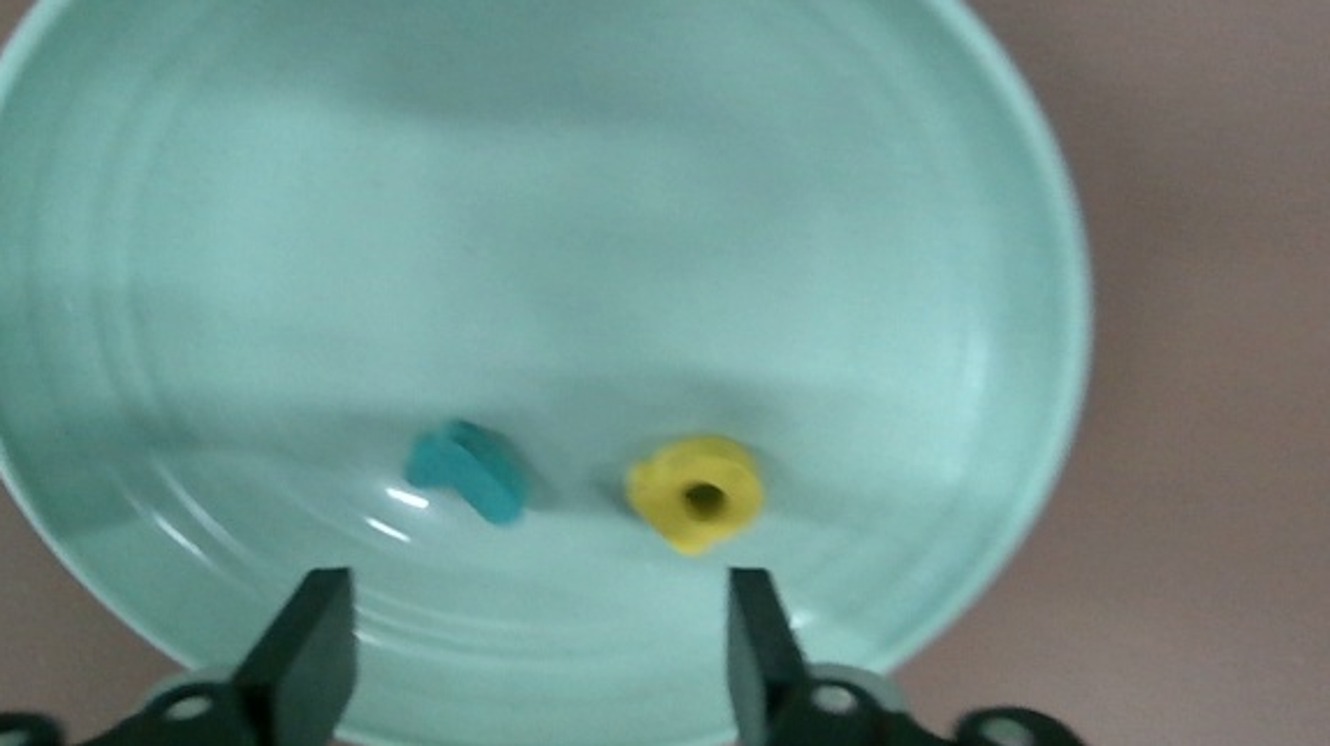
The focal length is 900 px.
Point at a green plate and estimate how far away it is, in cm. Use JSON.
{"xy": [520, 283], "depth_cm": 17.4}
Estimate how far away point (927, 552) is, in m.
0.18
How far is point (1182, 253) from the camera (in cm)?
17.4
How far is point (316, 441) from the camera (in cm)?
19.2
